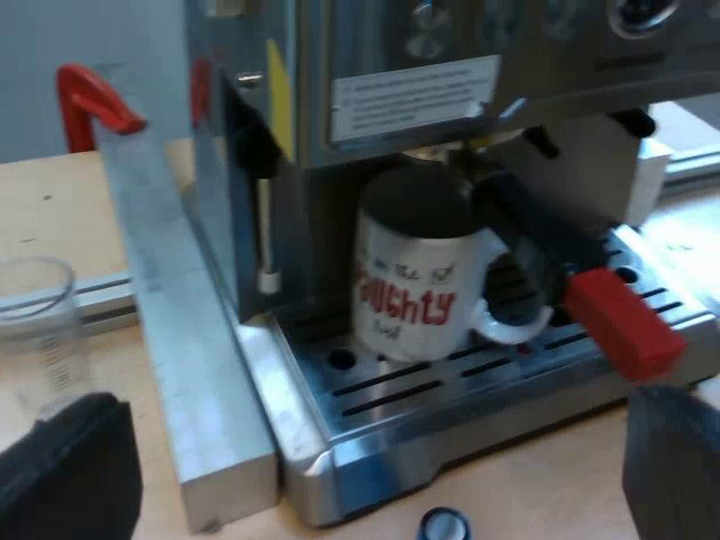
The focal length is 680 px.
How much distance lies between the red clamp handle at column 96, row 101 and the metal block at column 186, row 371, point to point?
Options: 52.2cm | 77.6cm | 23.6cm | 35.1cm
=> 35.1cm
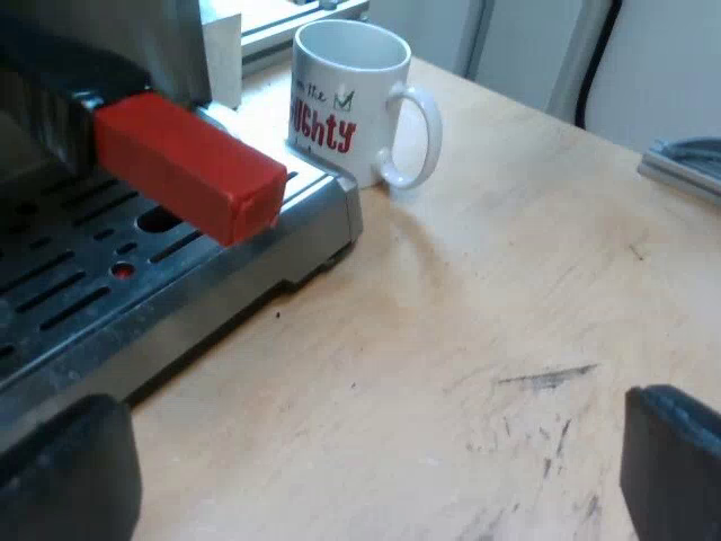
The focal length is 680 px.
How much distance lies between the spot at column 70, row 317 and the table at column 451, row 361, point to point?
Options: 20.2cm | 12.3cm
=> 20.2cm
